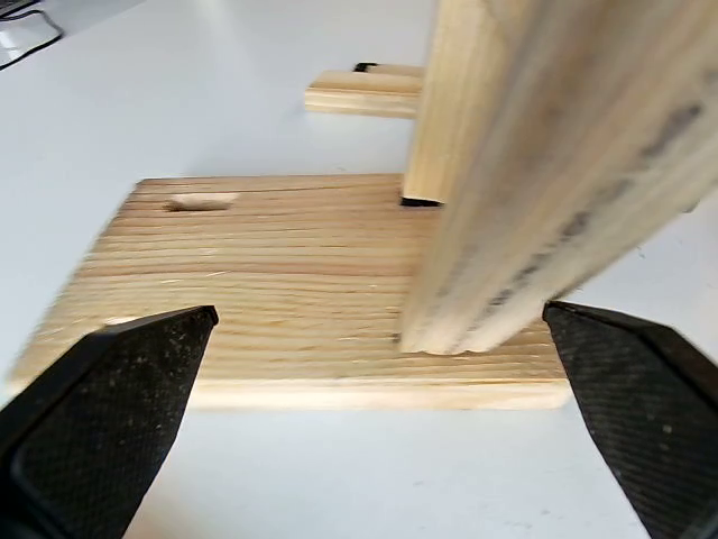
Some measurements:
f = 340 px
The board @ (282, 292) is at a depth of 16.2 cm.
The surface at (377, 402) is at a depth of 14.7 cm.
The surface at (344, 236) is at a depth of 18.3 cm.
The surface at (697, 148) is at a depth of 6.1 cm.
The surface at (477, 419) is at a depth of 14.7 cm.
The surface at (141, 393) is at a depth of 6.9 cm.
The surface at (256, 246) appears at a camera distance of 18.0 cm.
